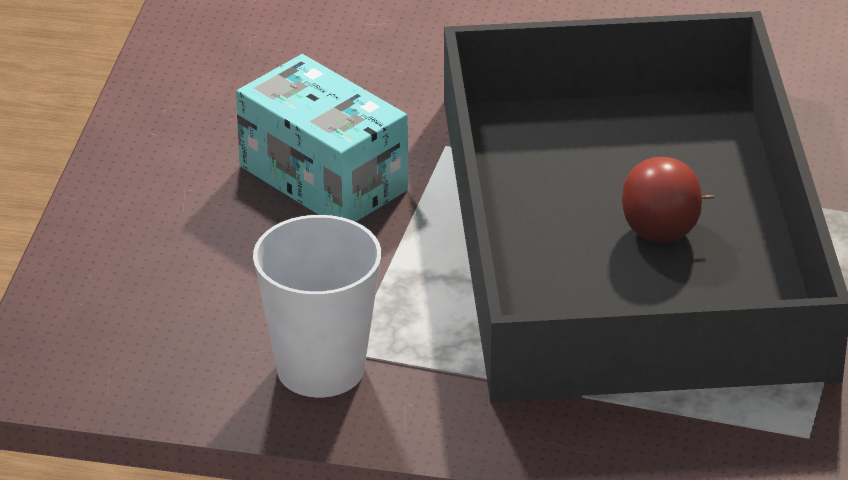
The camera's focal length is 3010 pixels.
Report the depth value at the box. Give it in feet. A rough figure will do. Reply in plain English.
Maybe 8 feet.
What's the depth of the cup in this frame in feet? A rough figure will do. Reply in plain English.
Somewhere near 7 feet.
